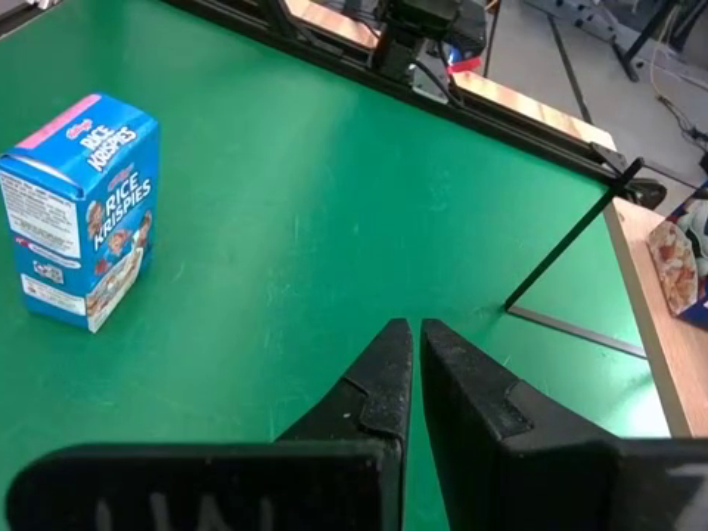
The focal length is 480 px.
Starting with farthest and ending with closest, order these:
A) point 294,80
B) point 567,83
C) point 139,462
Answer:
point 567,83, point 294,80, point 139,462

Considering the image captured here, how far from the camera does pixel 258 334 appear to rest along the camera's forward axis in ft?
1.141

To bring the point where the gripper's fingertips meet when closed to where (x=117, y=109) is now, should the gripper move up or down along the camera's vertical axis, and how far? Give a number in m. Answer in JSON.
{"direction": "up", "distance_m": 0.101}

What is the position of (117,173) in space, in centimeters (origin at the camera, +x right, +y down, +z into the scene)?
(-12.0, -4.7, 25.0)

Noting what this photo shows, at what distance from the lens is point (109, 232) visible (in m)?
0.270

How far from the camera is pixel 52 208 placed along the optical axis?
0.764ft

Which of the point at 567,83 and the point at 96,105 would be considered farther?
the point at 567,83

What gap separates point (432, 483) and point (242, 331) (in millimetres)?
167

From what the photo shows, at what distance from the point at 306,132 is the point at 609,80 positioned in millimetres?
3735

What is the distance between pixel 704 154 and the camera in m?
3.129

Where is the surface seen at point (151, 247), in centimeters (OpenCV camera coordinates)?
(-14.1, -1.3, 34.3)

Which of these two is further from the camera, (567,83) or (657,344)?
(567,83)

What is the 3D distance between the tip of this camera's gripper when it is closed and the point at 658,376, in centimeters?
20.3

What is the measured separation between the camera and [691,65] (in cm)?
402.4

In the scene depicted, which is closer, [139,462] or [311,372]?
[139,462]

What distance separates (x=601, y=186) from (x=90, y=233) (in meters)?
0.651

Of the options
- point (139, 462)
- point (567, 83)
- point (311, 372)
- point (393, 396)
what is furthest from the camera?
point (567, 83)

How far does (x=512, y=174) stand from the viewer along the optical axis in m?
0.606

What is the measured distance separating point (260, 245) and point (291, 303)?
60 mm

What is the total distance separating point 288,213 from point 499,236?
0.756ft

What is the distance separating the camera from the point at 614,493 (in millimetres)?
34

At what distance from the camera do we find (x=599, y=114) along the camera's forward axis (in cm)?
294.2

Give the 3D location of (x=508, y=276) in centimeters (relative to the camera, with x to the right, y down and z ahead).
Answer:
(15.5, 1.1, 47.6)

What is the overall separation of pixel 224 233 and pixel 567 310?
0.336 metres

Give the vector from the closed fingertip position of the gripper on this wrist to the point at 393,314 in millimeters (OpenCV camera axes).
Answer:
(16, 23, 290)

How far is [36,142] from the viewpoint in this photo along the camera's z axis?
228mm

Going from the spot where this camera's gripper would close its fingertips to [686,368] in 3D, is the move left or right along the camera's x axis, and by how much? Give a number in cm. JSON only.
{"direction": "right", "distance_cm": 16.1}
